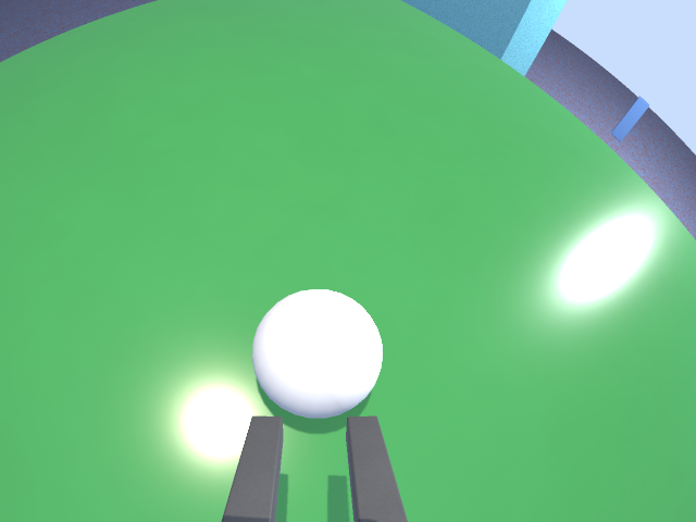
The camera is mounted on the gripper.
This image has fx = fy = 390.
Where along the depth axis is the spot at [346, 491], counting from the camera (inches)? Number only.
7.5
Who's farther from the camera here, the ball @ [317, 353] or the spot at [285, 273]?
spot at [285, 273]
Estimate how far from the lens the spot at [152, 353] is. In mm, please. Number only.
204
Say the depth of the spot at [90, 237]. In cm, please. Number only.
22.9
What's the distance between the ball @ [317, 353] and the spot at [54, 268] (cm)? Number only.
19.3
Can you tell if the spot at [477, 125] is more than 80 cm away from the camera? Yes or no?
No
